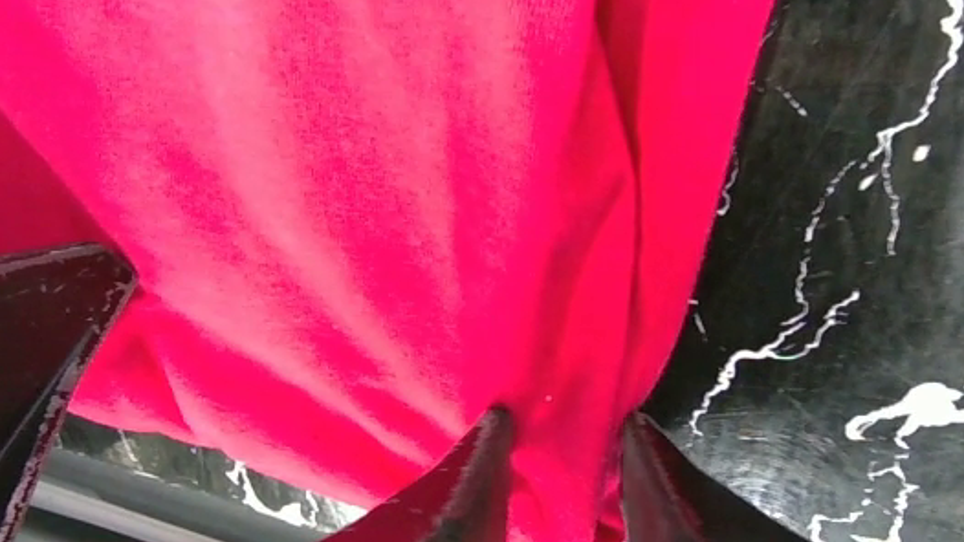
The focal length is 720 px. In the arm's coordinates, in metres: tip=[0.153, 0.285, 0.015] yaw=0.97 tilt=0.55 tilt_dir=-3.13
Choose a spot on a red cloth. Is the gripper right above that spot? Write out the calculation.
Red cloth: at (400, 141)
Where the gripper would land: (563, 430)
Gap right in the picture ≈ -0.025 m
Gap up in the picture ≈ 0.059 m
Picture right, in the arm's axes = (cos(yaw), sin(yaw)) = (cos(0.97), sin(0.97)) = (0.565, 0.825)
Picture up, in the arm's axes = (-sin(yaw), cos(yaw)) = (-0.825, 0.565)
Move = gap right × picture right + gap up × picture up = -0.025 × (0.565, 0.825) + 0.059 × (-0.825, 0.565) = (-0.063, 0.013) m
Goal = tip + move = (0.153, 0.285) + (-0.063, 0.013) = (0.090, 0.298) m
Length of the move = √((-0.063)² + 0.013²) = 0.064 m
Lined up (within 0.02 m)? 0.064 ≥ 0.02, so no
